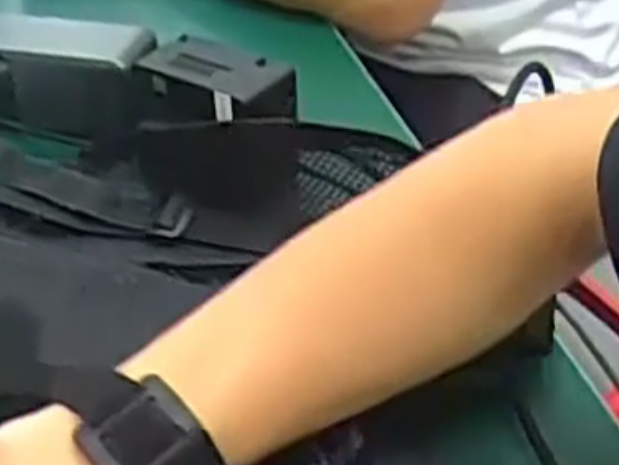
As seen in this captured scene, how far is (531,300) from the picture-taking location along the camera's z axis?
409 millimetres

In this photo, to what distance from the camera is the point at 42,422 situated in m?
0.369

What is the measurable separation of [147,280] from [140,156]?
9.7 cm

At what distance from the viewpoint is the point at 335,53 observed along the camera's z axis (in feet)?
2.554

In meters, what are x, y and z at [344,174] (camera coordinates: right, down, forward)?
(0.018, -0.029, 0.569)

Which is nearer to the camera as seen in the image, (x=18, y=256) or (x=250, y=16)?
(x=18, y=256)

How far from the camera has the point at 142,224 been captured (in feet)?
1.897

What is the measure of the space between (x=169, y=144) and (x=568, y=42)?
56.0 cm

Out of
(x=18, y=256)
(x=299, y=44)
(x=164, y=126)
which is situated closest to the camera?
(x=18, y=256)

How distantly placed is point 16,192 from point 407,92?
487 millimetres

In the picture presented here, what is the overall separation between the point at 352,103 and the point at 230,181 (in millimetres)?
233

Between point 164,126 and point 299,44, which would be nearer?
point 164,126

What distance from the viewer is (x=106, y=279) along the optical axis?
50.1cm

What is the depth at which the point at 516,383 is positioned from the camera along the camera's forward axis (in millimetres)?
484

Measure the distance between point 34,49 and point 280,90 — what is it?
16.6 centimetres

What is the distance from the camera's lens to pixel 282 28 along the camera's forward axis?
76.5 centimetres

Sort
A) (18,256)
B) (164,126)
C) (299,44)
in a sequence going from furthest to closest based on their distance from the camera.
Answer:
(299,44) → (164,126) → (18,256)

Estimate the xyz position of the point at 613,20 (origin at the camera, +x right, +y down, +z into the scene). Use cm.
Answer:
(27.8, -19.5, 103.8)

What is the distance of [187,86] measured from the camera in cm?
56.7

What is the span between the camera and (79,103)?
62.2 cm

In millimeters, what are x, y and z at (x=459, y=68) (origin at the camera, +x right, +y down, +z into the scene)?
(134, -148, 1015)

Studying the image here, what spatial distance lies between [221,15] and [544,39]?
0.348m
